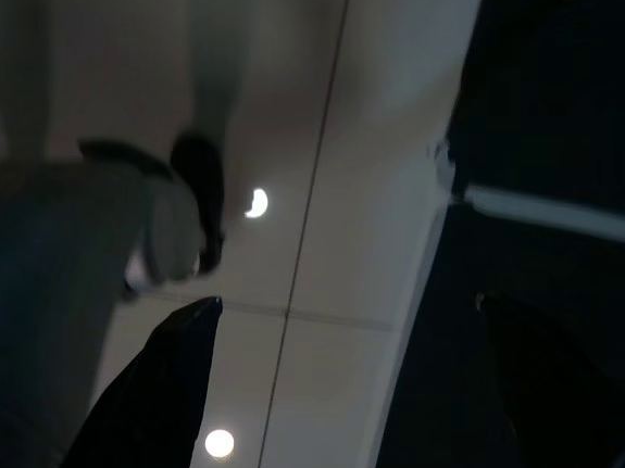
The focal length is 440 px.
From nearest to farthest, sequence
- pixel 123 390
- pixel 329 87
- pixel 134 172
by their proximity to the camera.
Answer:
pixel 123 390 → pixel 134 172 → pixel 329 87

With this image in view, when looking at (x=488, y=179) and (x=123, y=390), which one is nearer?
(x=123, y=390)

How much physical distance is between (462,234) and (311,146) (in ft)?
0.821

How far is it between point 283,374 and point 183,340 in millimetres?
617

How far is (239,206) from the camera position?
23.28 inches

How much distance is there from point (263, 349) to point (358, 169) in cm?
29.6

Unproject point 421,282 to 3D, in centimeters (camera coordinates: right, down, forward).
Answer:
(16.0, 7.2, 64.8)

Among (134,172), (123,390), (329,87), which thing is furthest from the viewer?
(329,87)

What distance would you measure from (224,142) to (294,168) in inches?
3.76

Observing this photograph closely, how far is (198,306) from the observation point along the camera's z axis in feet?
0.322

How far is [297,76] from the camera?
553 mm

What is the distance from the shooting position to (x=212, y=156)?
55.8 centimetres

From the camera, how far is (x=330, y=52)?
1.805 feet

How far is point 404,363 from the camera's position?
2.249 ft

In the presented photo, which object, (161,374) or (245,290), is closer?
(161,374)

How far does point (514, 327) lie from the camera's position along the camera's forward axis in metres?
0.089

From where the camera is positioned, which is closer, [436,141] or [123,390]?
[123,390]

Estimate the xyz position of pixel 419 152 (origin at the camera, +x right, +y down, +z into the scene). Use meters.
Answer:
(0.143, -0.110, 0.593)

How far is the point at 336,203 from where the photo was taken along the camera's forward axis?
0.605 meters

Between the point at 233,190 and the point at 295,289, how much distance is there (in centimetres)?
16.7

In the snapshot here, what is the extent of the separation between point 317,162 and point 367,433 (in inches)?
17.50

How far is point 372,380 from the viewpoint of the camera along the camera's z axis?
0.689 metres

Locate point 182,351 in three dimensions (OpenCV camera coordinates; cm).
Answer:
(-2.4, 2.2, 8.3)
